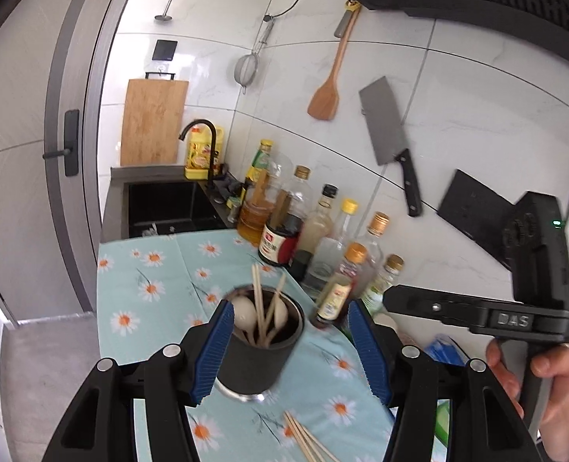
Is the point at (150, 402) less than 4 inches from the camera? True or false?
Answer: True.
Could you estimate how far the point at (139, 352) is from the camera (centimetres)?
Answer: 31.9
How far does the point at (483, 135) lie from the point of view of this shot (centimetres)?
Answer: 27.0
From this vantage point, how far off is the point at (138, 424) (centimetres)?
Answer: 21.4
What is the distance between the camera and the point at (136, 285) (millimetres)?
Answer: 439
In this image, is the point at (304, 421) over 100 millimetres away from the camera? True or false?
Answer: True.
